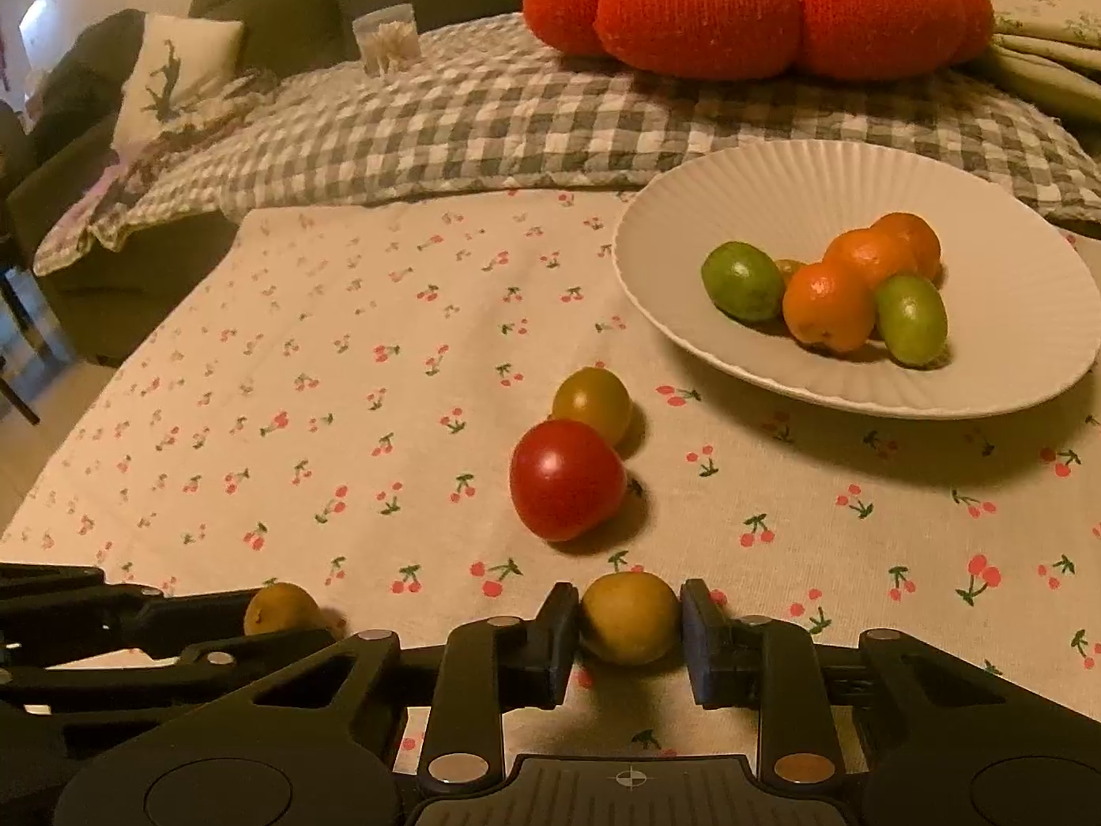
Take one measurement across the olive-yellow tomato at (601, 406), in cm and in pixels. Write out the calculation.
Real size ≈ 2.9 cm
Edges: (559, 385), (632, 421)
Apparent size = √((632 - 559)² + (421 - 385)²) = 81 px
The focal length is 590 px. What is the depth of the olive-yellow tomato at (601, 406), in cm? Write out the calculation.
Depth = focal length × real size / apparent size = 590 × 2.9 / 81 = 21.1 cm
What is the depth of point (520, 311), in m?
0.273
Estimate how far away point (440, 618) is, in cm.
17.7
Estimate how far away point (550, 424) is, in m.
0.184
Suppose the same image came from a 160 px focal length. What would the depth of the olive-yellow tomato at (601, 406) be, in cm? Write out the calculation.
Depth = focal length × real size / apparent size = 160 × 2.9 / 81 = 5.7 cm
